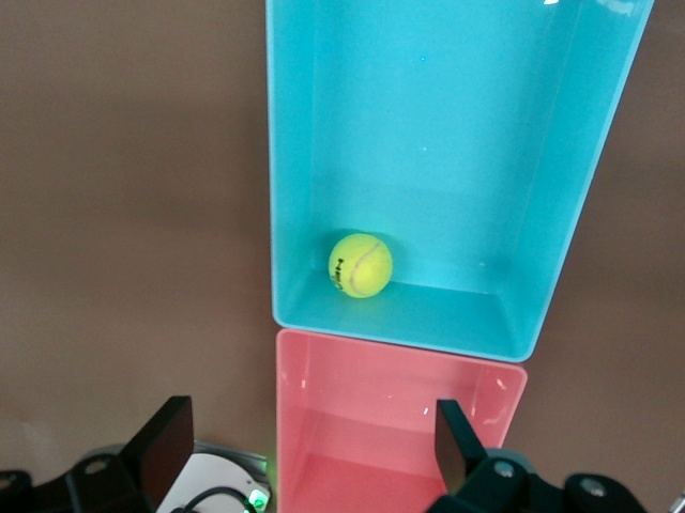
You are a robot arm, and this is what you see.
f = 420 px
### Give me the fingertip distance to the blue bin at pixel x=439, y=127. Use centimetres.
29.9

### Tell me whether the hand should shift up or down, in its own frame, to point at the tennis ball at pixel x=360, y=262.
up

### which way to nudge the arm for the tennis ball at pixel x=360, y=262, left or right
right

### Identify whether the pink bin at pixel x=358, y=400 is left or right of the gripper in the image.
right

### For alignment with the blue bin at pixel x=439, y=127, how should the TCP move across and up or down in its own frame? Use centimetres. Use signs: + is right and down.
(10.0, -15.4)

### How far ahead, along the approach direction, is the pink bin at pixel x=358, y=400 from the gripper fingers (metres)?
0.365

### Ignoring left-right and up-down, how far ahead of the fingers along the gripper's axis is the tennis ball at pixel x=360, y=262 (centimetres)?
25.2

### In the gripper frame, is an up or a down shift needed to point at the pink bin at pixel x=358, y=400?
down

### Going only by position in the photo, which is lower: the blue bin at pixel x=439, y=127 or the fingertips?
the fingertips

